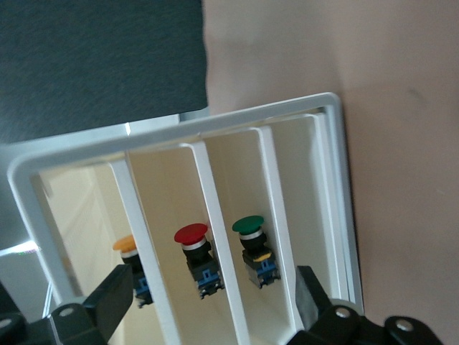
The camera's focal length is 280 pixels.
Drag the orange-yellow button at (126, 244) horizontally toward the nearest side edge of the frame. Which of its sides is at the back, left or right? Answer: right
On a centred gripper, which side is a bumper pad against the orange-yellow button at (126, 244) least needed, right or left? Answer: right
